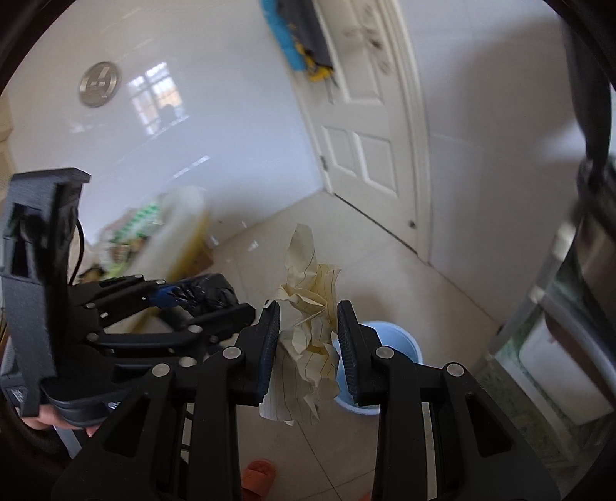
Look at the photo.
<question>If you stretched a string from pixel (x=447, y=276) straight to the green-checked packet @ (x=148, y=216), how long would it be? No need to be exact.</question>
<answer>98 cm</answer>
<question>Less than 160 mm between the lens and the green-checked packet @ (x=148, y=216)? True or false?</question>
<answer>False</answer>
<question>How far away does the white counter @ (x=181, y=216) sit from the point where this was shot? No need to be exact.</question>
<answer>34 cm</answer>
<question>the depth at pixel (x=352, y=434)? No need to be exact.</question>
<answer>55 cm</answer>
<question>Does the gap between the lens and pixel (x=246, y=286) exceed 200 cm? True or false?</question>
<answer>False</answer>
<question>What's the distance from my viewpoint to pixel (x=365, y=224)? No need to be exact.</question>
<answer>125 cm</answer>
